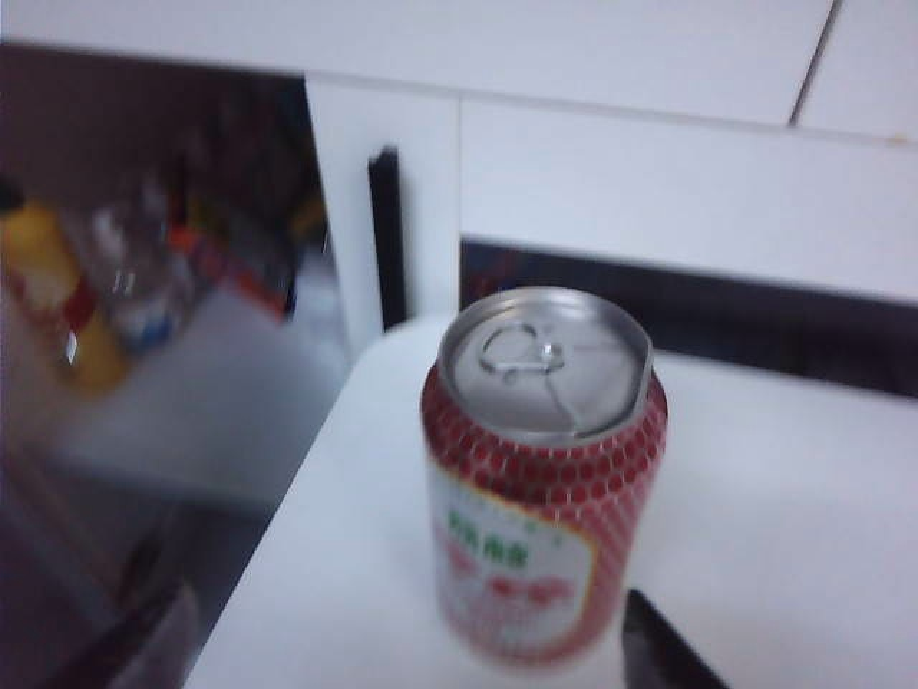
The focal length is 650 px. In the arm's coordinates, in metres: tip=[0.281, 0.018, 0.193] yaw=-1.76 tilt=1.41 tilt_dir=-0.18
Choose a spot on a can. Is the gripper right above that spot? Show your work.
Can: pixel (542, 401)
Where the gripper would land: below the image
Gap right in the image ≈ 0.025 m
Gap up in the image ≈ 0.063 m
Image right, in the arm's axes = (cos(yaw), sin(yaw)) = (cos(-1.76), sin(-1.76)) = (-0.188, -0.982)
Image up, in the arm's axes = (-sin(yaw), cos(yaw)) = (0.982, -0.188)
Move = gap right × image right + gap up × image up = 0.025 × (-0.188, -0.982) + 0.063 × (0.982, -0.188) = (0.057, -0.036) m
New position = tip + move = (0.281, 0.018) + (0.057, -0.036) = (0.338, -0.018) m
Length of the move = √(0.057² + (-0.036)²) = 0.067 m
Lined up (within 0.02 m)? 0.067 ≥ 0.02, so no
